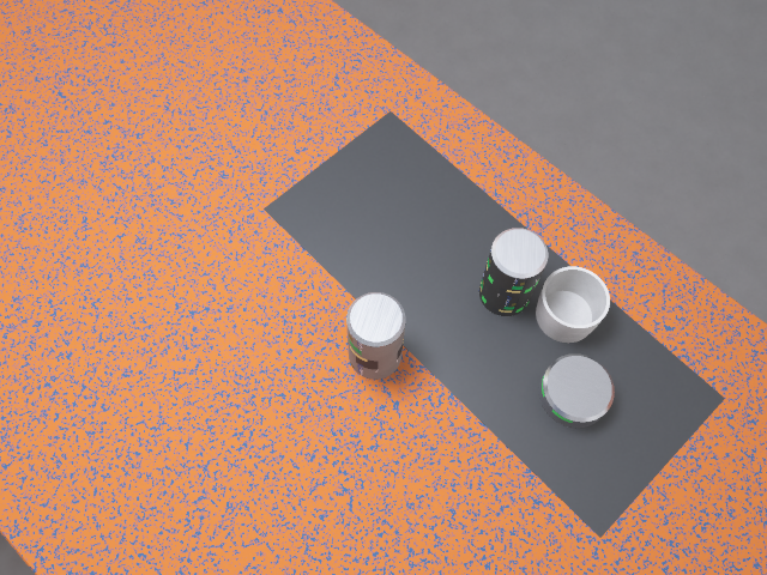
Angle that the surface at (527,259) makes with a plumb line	90 deg
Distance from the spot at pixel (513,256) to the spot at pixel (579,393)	18.2cm
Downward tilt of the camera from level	65 deg
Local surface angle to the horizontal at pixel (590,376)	0 deg
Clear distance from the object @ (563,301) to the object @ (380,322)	17.6cm
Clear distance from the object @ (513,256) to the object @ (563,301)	0.8cm
